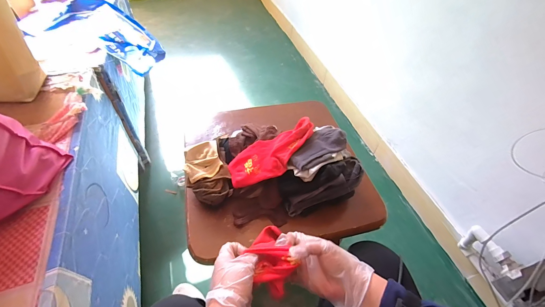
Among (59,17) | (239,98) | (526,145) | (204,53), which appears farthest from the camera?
(204,53)

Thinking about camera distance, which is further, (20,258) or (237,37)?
(237,37)

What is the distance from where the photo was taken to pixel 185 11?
2.296 meters

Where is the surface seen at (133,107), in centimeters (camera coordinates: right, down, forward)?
(-57.7, -18.9, 108.1)

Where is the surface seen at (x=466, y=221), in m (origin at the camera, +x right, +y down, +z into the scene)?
(0.656, 0.231, 0.880)

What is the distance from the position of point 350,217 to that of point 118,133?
79.3 centimetres

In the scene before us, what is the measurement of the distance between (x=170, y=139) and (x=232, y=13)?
160.6cm

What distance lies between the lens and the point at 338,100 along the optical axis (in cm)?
150.6

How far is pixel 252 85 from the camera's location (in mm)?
1682

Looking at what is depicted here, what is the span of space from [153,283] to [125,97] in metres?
0.672

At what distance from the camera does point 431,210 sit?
3.273ft

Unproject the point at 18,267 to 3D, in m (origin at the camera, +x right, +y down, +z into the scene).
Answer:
(-0.418, 0.186, 0.428)

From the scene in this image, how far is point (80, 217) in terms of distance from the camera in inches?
20.72

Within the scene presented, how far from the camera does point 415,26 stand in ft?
3.170

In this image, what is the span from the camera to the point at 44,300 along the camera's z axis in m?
0.394

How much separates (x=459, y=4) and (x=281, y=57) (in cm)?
120.0

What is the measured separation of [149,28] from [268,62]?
104.7 centimetres

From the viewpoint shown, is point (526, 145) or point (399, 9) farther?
point (399, 9)

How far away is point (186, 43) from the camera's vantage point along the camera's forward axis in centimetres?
191.0

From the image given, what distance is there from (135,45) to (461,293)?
4.777ft

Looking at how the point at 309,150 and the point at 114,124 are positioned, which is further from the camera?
the point at 114,124

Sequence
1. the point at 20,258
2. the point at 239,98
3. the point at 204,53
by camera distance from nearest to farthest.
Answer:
1. the point at 20,258
2. the point at 239,98
3. the point at 204,53

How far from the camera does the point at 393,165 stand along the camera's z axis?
115.8 centimetres
